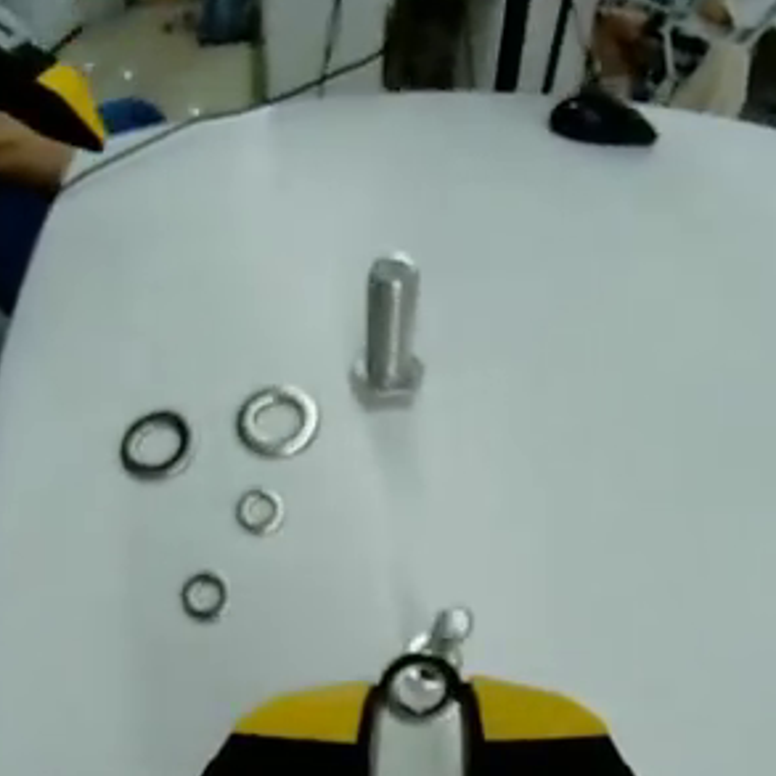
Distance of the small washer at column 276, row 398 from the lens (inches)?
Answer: 9.8 inches
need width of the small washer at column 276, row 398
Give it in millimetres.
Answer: 34 millimetres
